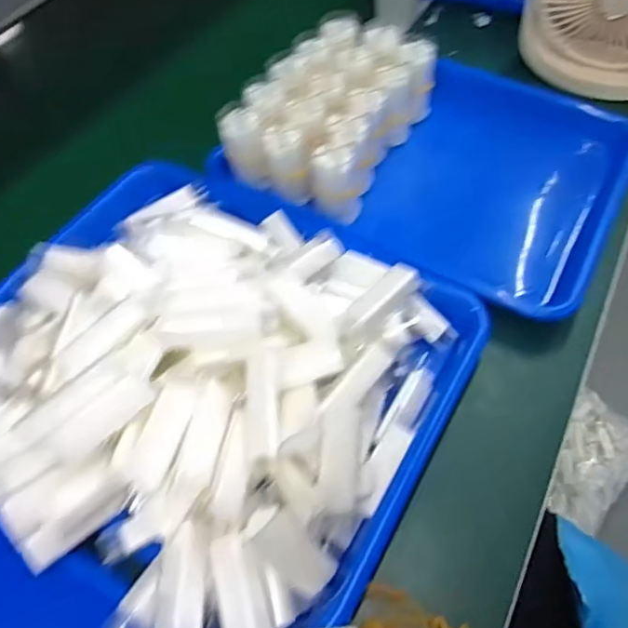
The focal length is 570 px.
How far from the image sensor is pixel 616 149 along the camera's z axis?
0.470 m

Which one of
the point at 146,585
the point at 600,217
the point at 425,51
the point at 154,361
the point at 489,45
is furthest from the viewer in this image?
the point at 489,45

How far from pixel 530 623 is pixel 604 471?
57.9 centimetres

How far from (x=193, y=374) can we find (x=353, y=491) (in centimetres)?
11.0

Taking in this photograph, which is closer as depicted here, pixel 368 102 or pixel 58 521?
pixel 58 521

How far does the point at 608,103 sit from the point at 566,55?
72 millimetres

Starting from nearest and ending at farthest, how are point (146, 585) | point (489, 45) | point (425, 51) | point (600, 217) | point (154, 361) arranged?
point (146, 585) → point (154, 361) → point (600, 217) → point (425, 51) → point (489, 45)

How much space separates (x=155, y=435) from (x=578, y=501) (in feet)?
2.689

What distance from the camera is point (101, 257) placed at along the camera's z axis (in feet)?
1.259

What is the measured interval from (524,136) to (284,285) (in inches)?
12.03

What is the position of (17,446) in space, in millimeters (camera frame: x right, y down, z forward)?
(-153, 68, 324)

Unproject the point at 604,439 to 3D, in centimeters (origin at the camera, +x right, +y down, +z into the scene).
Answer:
(49.8, 21.2, 93.3)

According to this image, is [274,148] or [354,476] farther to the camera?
[274,148]

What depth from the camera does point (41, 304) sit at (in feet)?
1.241

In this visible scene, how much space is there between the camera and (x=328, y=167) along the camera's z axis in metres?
0.422

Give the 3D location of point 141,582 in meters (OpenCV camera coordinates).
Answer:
(-0.084, 0.134, 0.307)

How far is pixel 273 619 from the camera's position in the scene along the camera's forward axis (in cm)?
29.6

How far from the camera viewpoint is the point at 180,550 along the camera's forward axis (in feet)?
1.007

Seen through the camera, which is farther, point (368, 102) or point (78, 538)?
point (368, 102)

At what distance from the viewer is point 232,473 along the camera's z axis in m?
0.308

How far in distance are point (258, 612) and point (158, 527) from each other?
0.067 metres

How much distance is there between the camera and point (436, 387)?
37.9cm

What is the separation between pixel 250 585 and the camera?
296 millimetres
